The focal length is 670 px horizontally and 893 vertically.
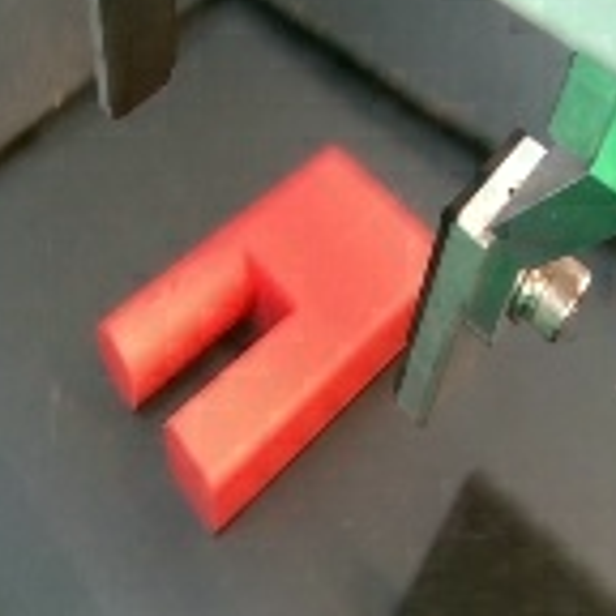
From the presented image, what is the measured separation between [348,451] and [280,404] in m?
0.03

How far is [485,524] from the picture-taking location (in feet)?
0.55

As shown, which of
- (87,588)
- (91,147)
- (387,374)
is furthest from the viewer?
(91,147)

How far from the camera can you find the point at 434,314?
5.03 inches

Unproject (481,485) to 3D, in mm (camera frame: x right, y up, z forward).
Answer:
(42, -33, 170)

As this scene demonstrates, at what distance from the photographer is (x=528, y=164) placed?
11.7 cm

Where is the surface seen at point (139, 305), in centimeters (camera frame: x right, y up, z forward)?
(-5.4, 0.0, 20.8)

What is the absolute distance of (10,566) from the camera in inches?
7.28

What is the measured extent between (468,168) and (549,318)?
178 millimetres

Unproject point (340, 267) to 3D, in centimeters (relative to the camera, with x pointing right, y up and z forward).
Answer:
(1.0, 1.0, 22.1)

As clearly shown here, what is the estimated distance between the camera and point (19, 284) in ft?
0.78

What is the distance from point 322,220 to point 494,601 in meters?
0.11

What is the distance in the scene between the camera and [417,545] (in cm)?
20.1

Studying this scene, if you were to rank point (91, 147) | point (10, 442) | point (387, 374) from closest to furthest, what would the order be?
point (10, 442) < point (387, 374) < point (91, 147)

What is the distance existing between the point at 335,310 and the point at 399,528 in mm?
53

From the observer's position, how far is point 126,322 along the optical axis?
0.20m

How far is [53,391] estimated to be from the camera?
0.710 ft

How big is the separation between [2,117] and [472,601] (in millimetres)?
221

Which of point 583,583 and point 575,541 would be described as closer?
point 583,583

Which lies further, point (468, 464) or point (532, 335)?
point (532, 335)

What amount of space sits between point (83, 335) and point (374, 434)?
10.3cm

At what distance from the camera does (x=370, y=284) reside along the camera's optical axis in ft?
0.72

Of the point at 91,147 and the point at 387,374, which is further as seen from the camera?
the point at 91,147
